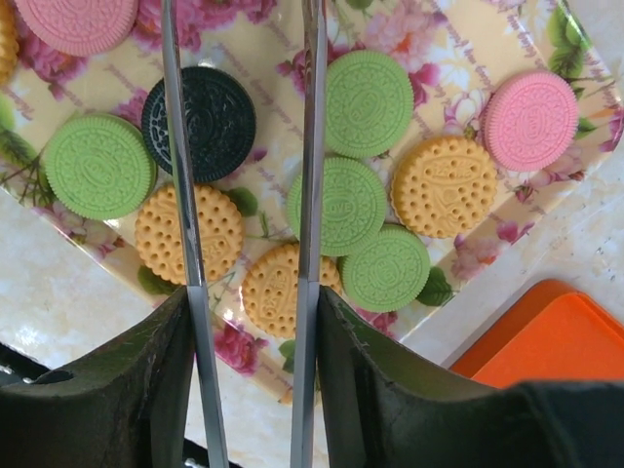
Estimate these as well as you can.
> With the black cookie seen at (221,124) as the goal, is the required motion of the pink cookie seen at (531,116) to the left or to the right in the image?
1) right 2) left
2) left
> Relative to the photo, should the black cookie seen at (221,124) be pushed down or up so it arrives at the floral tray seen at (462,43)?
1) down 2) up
2) up
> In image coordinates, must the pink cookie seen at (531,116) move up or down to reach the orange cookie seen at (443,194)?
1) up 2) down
2) down
